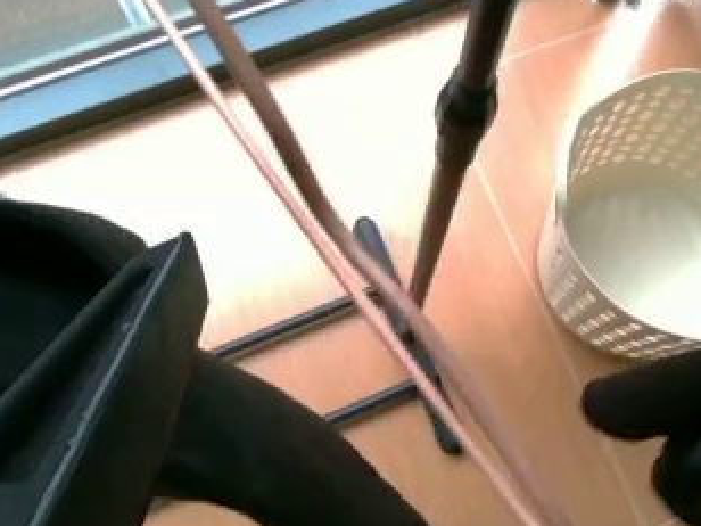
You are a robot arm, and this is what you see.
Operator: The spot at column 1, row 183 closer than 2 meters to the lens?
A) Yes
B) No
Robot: A
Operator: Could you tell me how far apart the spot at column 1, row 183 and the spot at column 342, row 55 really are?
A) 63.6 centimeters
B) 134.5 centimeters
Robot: A
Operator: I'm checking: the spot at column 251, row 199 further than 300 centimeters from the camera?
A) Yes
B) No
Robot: B
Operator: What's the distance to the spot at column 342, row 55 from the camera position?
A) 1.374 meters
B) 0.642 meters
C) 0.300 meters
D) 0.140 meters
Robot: A
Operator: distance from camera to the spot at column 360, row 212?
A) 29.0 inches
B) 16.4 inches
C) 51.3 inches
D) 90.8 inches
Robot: C
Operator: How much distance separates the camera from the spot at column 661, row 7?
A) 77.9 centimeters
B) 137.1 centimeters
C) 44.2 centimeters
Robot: B
